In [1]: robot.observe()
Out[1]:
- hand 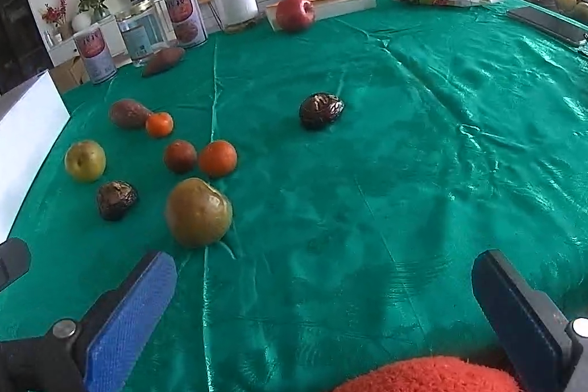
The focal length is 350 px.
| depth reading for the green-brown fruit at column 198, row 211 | 22 cm |
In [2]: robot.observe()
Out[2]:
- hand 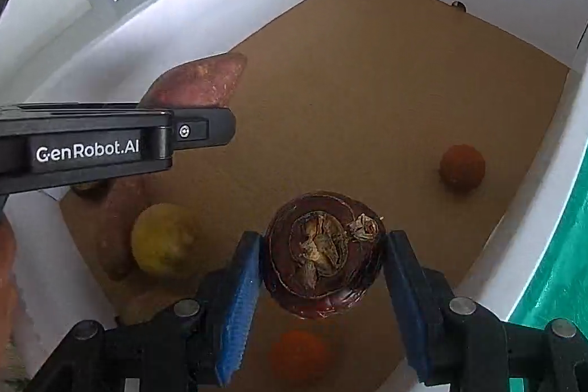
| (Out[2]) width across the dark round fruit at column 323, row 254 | 4 cm |
